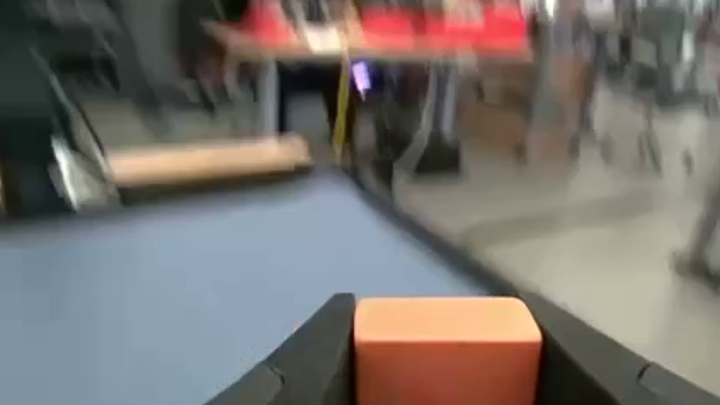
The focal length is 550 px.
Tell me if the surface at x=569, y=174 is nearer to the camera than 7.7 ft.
Nope.
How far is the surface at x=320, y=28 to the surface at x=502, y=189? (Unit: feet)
Roughly 4 ft in a straight line.
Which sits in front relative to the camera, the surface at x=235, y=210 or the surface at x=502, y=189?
The nearer one is the surface at x=235, y=210.
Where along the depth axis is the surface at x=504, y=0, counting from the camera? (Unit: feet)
Looks like 11 ft.
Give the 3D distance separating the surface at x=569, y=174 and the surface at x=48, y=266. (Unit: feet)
Estimated: 11 ft.
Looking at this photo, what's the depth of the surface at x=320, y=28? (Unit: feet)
9 ft from the camera.
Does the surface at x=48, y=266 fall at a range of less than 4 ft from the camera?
Yep.
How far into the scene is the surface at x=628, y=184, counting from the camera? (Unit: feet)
The depth is 11 ft.
